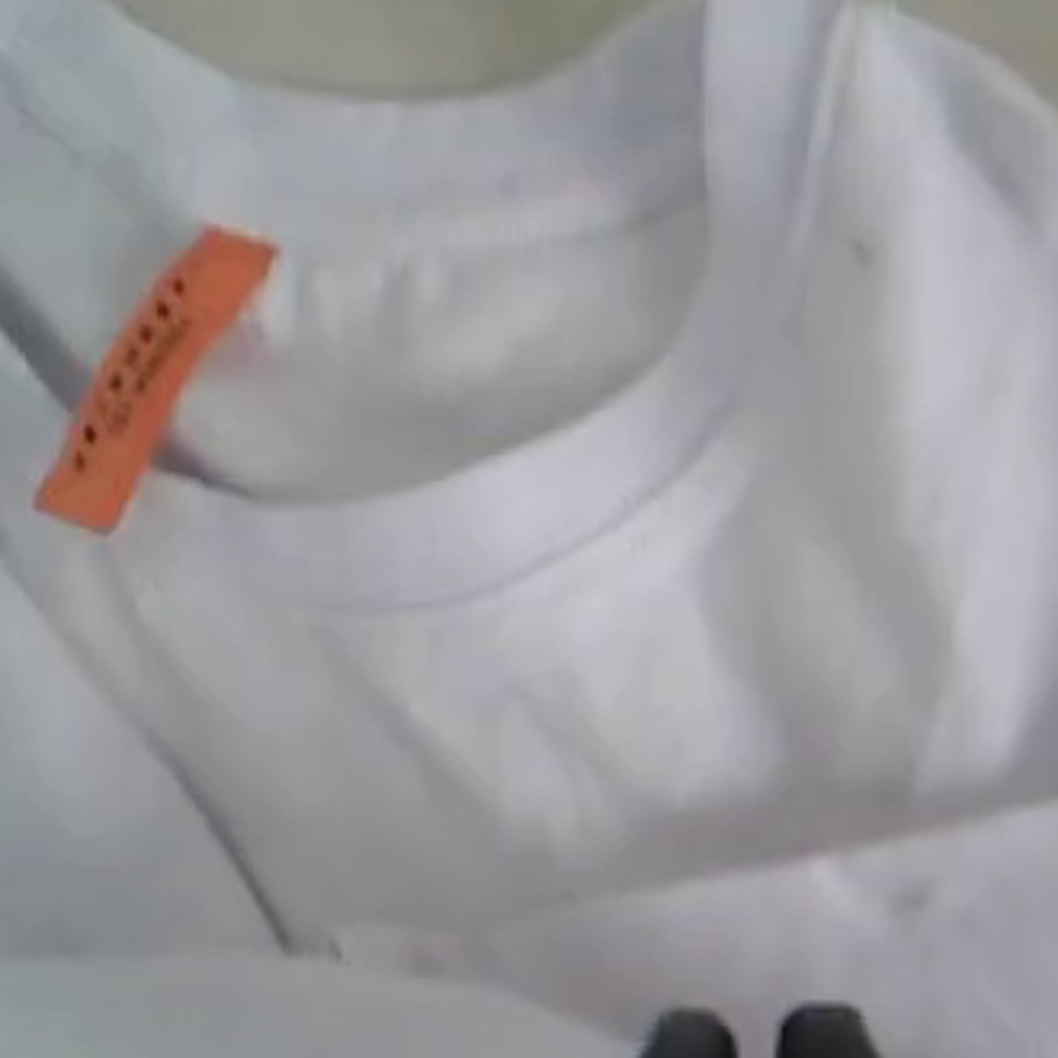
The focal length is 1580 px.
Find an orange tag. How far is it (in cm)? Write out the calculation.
Position in the image: (206, 286)
Endpoints: (65, 519), (233, 235)
Size in the image = √((233 - 65)² + (519 - 235)²) = 330 px
Physical size ≈ 5.3 cm
Distance from the camera = focal length · physical size / size in the image = 1580 · 5.3 / 330 = 25.4 cm
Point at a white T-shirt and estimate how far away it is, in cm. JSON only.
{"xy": [771, 527], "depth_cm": 21.0}
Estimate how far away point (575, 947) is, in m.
0.22
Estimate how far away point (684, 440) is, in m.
0.22
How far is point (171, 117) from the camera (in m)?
0.27
